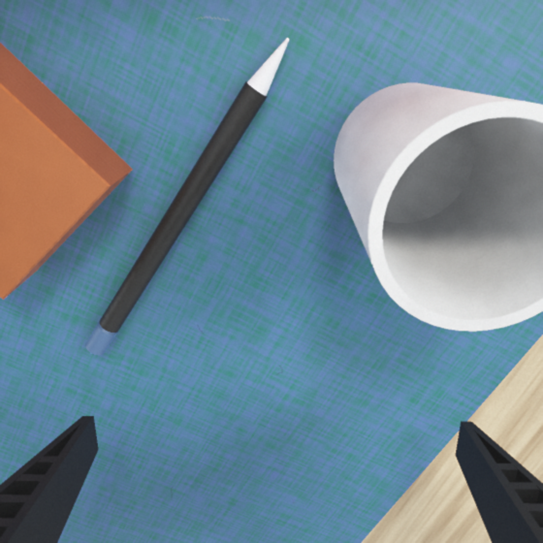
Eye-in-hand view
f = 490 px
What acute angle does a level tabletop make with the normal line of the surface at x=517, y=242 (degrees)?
approx. 0°
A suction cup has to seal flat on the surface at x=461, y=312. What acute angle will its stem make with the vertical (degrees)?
approx. 90°
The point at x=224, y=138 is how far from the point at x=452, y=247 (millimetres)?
approx. 68 millimeters
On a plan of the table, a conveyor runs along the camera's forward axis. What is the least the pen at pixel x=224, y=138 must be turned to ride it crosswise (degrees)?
approx. 56°
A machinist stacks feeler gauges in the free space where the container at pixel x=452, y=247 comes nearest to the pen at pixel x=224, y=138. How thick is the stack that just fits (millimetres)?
approx. 23 millimeters
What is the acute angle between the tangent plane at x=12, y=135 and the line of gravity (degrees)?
approx. 90°
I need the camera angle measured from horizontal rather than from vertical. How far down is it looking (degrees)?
approx. 67°
